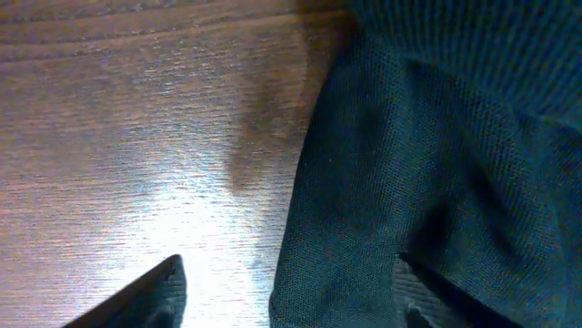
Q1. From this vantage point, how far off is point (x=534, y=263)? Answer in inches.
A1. It's 3.7 inches away.

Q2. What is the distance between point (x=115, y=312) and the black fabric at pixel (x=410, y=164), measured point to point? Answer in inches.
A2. It's about 3.3 inches.

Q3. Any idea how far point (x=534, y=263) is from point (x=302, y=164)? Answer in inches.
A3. Straight line: 3.2 inches.

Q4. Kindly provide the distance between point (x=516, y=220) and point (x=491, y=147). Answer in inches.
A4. Just about 1.0 inches.

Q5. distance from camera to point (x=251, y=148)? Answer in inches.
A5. That's 4.0 inches.

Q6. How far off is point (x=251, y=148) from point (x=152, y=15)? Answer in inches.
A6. It comes to 1.9 inches.

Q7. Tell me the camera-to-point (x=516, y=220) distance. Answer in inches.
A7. It's roughly 3.5 inches from the lens.

